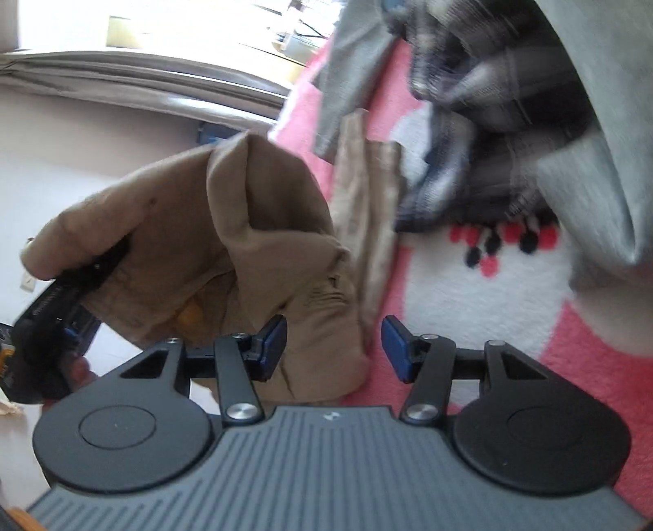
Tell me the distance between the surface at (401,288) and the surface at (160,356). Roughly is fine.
128 millimetres
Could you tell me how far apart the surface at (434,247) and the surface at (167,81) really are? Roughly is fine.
1730 millimetres
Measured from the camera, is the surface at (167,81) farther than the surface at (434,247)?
yes
